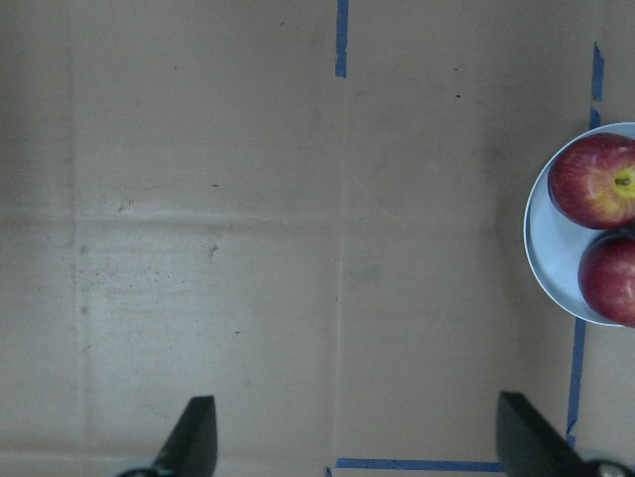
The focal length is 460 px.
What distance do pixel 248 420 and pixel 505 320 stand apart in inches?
10.51

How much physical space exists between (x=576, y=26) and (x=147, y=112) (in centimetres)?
40.0

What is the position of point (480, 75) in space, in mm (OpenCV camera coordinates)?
(148, -150, 420)

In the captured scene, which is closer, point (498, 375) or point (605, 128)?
point (605, 128)

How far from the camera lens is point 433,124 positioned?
0.424 meters

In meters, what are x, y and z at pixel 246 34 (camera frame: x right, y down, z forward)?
(-0.066, -0.187, 0.419)

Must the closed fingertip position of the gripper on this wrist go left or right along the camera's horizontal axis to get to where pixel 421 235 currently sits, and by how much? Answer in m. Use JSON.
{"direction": "right", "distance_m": 0.084}

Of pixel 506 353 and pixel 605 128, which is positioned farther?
pixel 506 353

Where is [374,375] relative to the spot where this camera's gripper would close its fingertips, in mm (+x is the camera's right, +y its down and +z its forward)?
(42, 73, 286)

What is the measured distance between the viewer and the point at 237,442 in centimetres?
45.3

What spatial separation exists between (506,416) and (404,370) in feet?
1.043

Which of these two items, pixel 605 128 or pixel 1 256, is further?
pixel 1 256

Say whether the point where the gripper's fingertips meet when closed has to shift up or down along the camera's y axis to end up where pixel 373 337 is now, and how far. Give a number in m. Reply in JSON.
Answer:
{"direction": "down", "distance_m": 0.036}

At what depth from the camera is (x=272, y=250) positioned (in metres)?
0.437

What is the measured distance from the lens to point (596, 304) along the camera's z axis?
39.6 cm

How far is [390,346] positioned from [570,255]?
0.186 meters

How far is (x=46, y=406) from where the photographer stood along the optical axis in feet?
1.471

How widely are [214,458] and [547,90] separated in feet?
1.377

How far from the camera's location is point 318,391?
0.448m

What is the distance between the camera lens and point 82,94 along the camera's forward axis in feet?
1.393

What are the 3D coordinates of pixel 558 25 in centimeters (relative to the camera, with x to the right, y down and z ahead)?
(21.7, -19.4, 41.5)

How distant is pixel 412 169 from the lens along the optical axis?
0.428 metres

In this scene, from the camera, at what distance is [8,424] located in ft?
1.474

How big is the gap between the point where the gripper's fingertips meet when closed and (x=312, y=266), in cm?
28.0

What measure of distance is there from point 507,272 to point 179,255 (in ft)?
1.022
